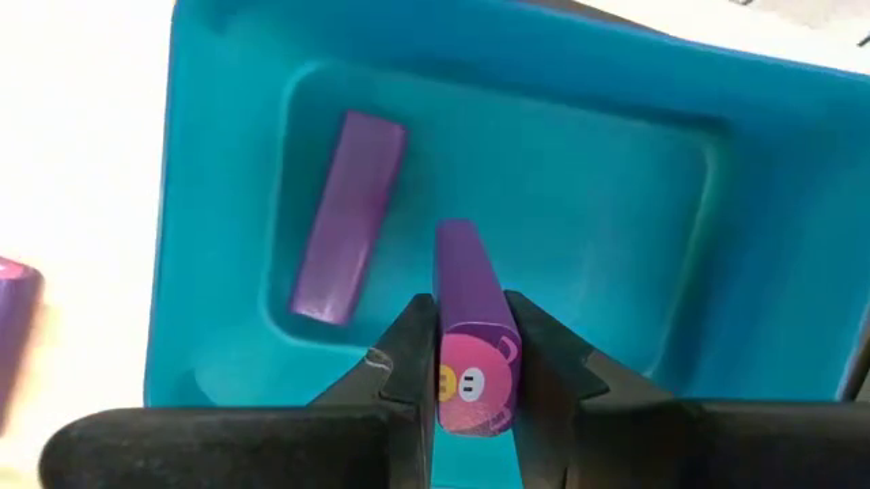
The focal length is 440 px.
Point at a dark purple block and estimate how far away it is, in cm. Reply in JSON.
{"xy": [468, 306], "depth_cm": 8.7}
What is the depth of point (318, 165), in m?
0.167
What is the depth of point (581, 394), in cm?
6.2
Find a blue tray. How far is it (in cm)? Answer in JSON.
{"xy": [218, 204], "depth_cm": 12.9}
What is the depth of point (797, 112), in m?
0.132
